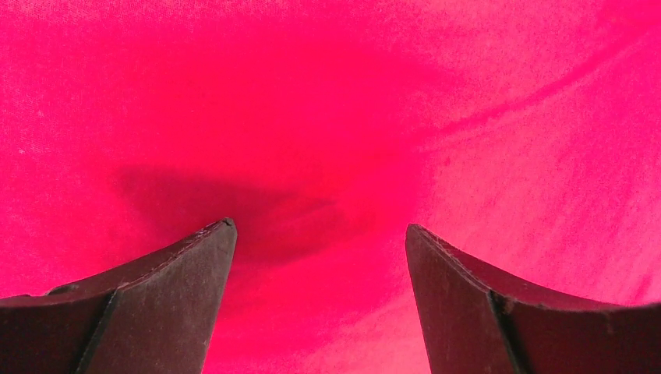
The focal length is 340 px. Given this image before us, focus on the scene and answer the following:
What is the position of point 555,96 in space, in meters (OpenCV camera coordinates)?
(0.132, -0.055, 0.194)

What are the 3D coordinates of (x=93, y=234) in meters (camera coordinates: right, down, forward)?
(-0.092, 0.017, 0.130)

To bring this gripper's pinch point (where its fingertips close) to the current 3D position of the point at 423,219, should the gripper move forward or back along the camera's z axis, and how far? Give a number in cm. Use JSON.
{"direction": "forward", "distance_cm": 3.8}

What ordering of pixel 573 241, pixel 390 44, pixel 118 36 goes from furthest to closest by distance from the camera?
pixel 573 241, pixel 390 44, pixel 118 36

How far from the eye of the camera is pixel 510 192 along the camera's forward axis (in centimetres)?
20.6

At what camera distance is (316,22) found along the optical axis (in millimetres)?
135

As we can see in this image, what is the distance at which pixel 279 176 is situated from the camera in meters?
0.15

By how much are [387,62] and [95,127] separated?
0.12 meters

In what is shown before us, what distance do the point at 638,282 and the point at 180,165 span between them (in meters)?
0.39

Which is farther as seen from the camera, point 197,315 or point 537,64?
point 537,64

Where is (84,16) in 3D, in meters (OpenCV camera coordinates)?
(-0.080, -0.057, 0.109)

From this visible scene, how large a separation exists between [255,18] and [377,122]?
68 millimetres

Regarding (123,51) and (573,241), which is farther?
(573,241)

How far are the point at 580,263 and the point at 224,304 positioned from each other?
26.6 cm

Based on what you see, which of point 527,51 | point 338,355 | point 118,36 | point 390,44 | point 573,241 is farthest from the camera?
point 573,241

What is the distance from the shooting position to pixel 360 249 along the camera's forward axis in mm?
179

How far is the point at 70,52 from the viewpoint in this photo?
0.11 m

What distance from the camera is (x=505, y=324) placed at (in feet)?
0.21

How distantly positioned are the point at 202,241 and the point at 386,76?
10.5 cm

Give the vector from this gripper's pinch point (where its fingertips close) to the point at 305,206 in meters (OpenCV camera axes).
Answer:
(-0.006, -0.010, 0.010)

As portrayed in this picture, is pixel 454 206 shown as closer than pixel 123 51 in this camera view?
No

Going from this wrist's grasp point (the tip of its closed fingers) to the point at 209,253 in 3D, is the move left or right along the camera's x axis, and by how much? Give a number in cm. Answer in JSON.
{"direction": "left", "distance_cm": 3.9}

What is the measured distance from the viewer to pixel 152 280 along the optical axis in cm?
8.5

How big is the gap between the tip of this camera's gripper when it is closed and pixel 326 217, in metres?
0.02

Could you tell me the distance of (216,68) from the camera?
0.13 metres

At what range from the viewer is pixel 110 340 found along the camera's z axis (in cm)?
6.9
